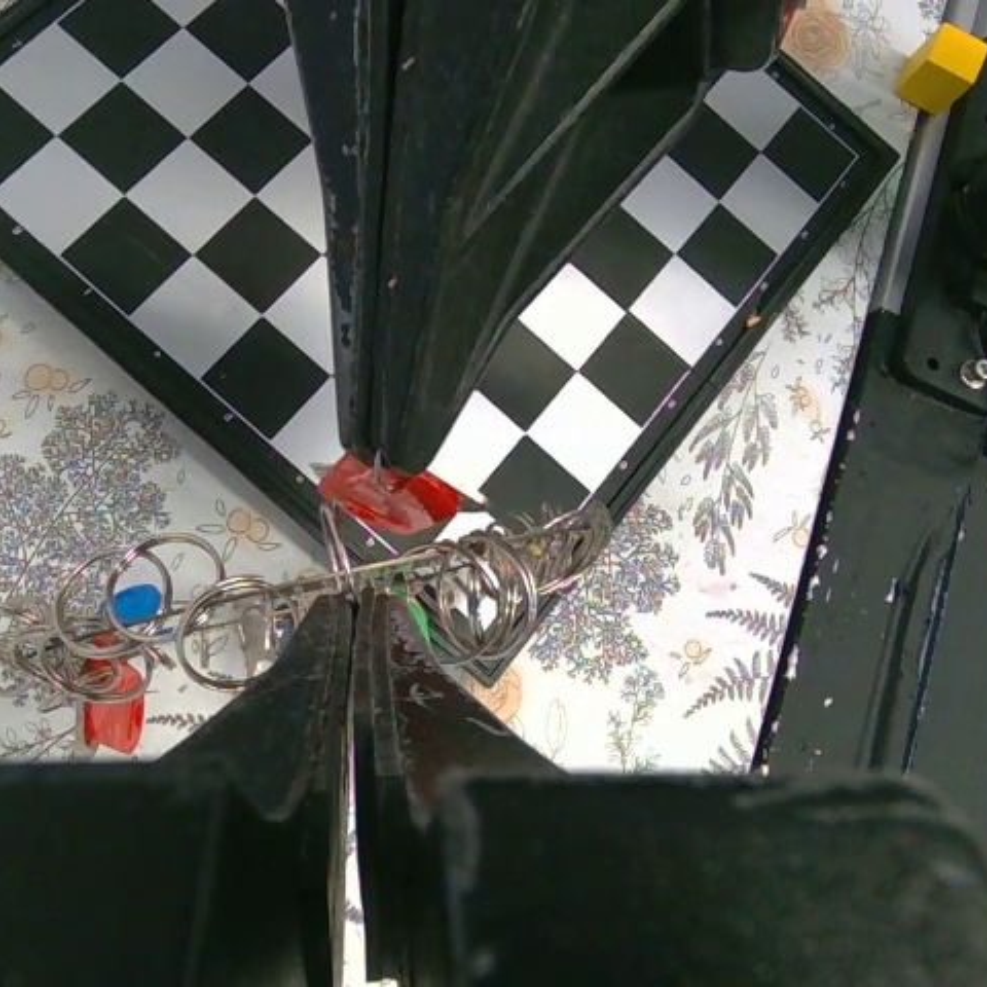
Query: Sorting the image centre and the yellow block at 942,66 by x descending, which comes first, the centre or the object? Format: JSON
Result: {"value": "the object"}
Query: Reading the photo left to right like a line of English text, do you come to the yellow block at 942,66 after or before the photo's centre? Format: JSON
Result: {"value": "after"}
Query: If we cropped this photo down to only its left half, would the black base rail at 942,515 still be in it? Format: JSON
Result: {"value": "no"}
